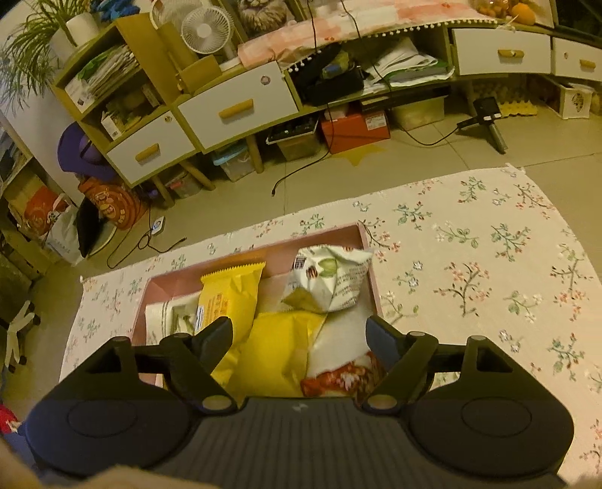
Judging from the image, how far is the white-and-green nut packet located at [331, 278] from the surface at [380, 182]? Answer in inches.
Approximately 26.2 inches.

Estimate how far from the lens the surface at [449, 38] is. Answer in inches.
22.7 inches.

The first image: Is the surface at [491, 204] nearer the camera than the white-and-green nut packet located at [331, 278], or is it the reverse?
The white-and-green nut packet located at [331, 278].

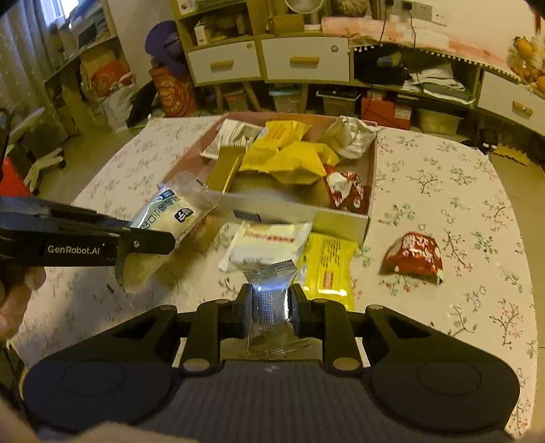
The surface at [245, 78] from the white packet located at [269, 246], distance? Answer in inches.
Best guess: 41.6 inches.

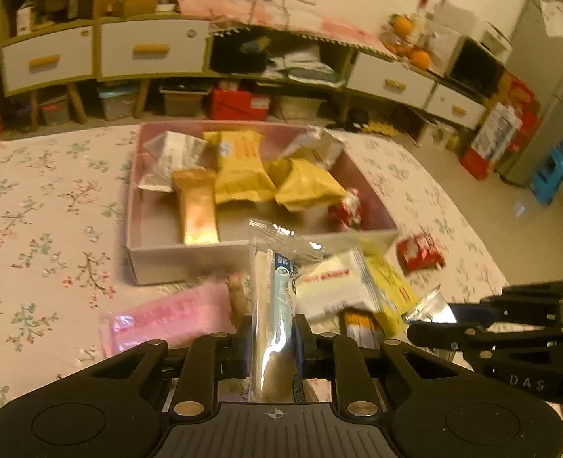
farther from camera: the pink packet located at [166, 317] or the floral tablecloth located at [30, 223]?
I think the floral tablecloth.

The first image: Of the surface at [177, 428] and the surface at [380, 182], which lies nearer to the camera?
Looks like the surface at [177, 428].

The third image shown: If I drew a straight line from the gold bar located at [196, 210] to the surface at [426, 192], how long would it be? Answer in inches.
It comes to 14.6 inches.

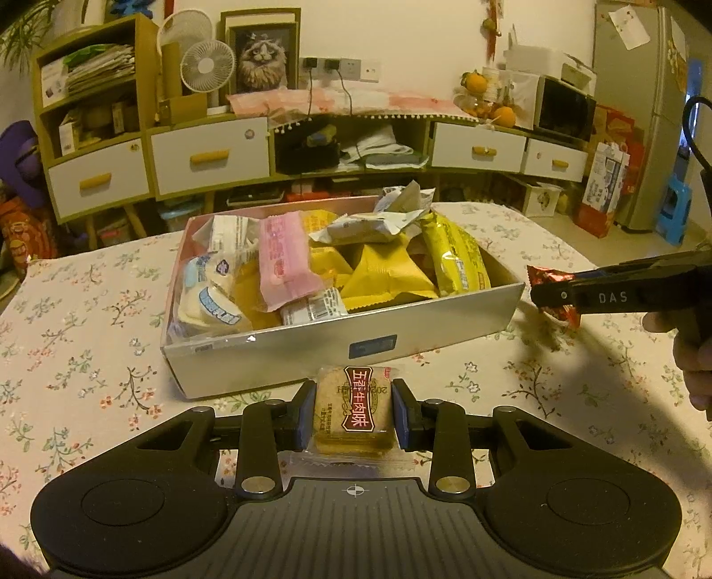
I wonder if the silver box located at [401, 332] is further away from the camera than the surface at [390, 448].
Yes

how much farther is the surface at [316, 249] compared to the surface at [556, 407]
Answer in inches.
It's 2.7 inches farther away.

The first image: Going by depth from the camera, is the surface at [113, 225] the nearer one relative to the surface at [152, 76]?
No

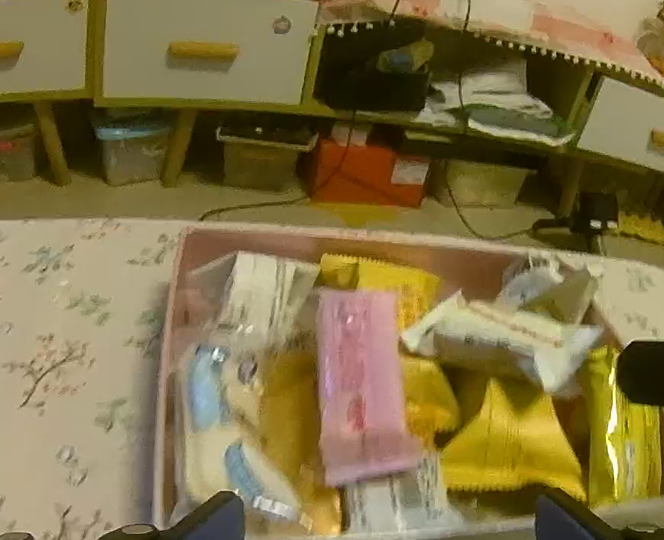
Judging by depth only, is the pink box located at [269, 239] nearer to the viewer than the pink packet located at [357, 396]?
No

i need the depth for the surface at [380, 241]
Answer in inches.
Looks like 13.5 inches.

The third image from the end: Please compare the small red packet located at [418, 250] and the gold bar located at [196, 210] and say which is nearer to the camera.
Looks like the gold bar.

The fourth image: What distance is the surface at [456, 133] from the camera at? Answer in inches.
40.5 inches.

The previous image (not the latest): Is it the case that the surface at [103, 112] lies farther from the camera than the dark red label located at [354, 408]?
Yes

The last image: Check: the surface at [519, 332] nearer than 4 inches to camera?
No

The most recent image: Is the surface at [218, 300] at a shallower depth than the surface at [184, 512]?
No

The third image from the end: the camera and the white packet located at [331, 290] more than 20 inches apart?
No

